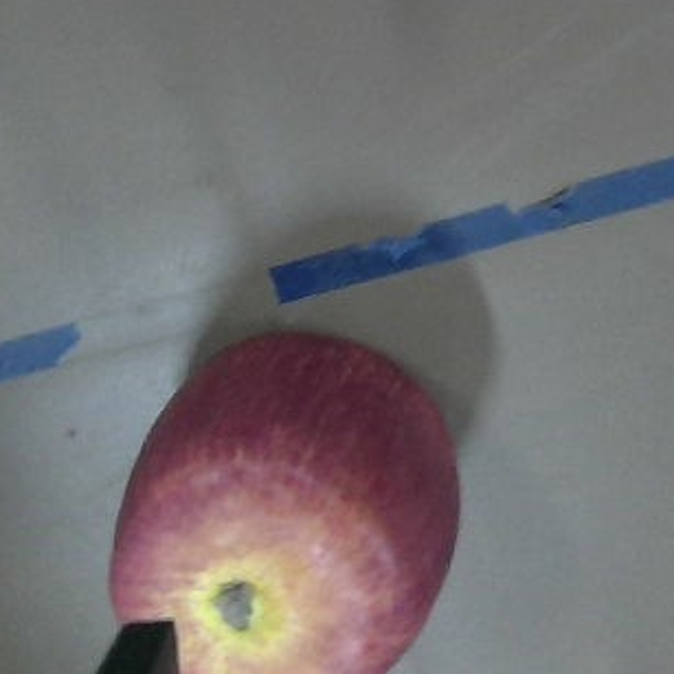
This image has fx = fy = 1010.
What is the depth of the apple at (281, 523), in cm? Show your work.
Actual span ≈ 6.7 cm
Edge pixels: (137, 458), (435, 594)
Apparent span = √((435 − 137)² + (594 − 458)²) = 328 px
Depth = focal length × actual span / apparent span = 1010 × 6.7 / 328 = 20.6 cm
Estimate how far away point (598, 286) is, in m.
0.240
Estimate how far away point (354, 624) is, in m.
0.198
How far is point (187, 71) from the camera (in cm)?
22.3
